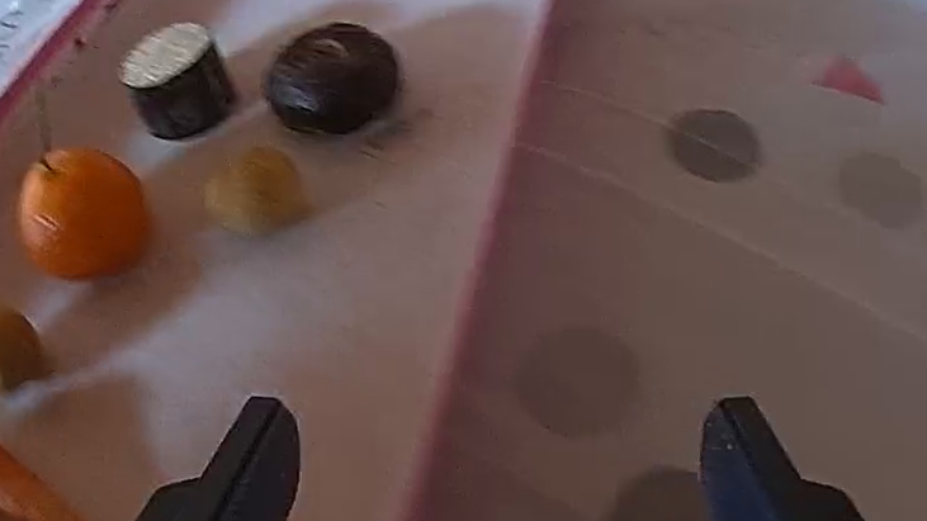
Exchanging the orange at [81, 216] with the dark round fruit at [335, 79], does the dark round fruit at [335, 79] travel toward the image's right or left side?
Left.
If this photo were rotated 180 degrees, would the orange at [81, 216] end up left of centre?
No.
